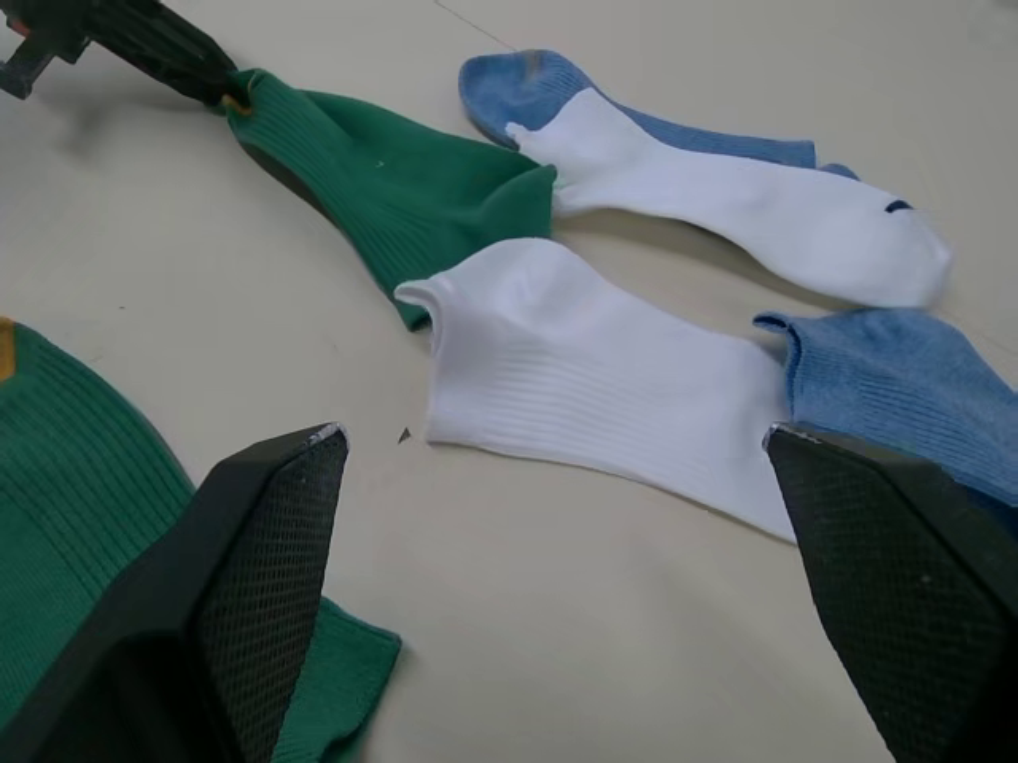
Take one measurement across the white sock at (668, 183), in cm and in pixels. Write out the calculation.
True span ≈ 20.7 cm
Endpoints: (507, 128), (943, 279)
Span in pixels = √((943 − 507)² + (279 − 128)²) = 461 px
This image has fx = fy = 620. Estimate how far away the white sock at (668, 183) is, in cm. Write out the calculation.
Depth = focal length × true span / span in pixels = 620 × 20.7 / 461 = 27.8 cm
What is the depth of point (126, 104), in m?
0.302
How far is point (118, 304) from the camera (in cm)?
23.4
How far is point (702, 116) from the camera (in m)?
0.347
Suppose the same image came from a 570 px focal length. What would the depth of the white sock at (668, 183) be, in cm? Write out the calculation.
Depth = focal length × true span / span in pixels = 570 × 20.7 / 461 = 25.6 cm
